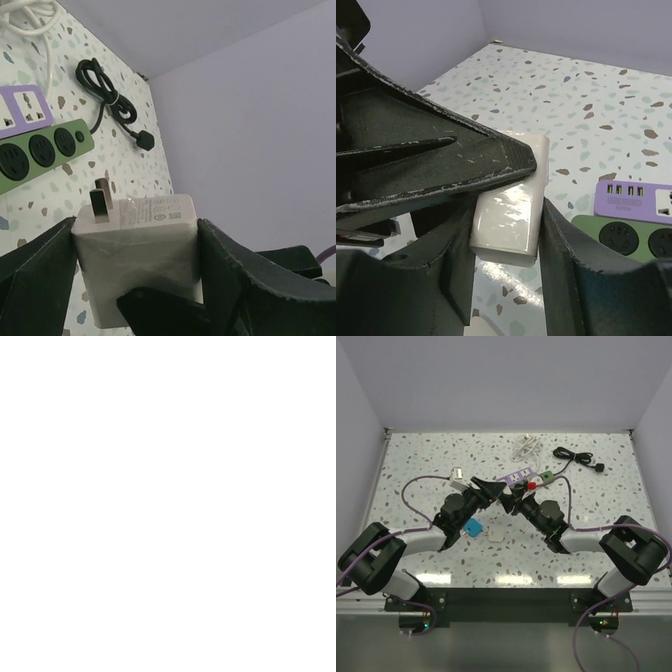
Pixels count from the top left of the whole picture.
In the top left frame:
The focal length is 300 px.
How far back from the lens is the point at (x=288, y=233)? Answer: 69 centimeters or so.
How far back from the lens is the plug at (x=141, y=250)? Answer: 13 centimeters or so.
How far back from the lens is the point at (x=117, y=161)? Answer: 53 centimeters or so.
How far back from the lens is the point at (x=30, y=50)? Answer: 39 centimeters or so.
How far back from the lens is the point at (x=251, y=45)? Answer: 79 centimeters or so.
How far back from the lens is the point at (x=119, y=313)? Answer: 14 centimeters or so.
